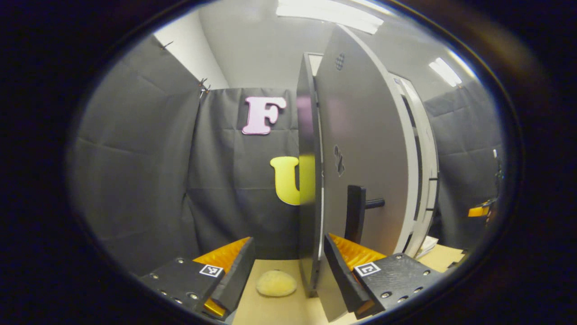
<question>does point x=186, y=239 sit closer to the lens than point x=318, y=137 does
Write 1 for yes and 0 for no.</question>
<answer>0</answer>
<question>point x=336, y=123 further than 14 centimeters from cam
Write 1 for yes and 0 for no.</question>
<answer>1</answer>
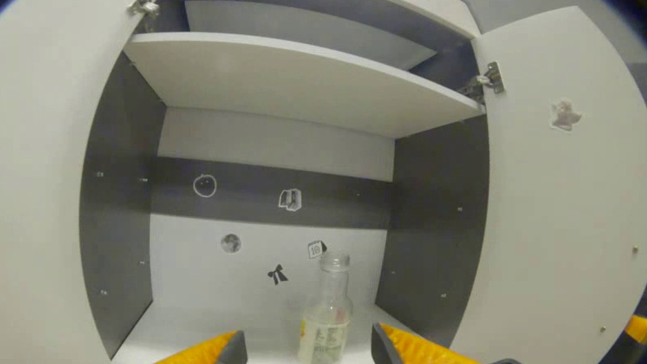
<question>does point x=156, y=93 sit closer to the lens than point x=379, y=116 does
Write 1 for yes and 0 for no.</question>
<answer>1</answer>
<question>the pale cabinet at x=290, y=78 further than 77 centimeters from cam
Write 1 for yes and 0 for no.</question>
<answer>0</answer>
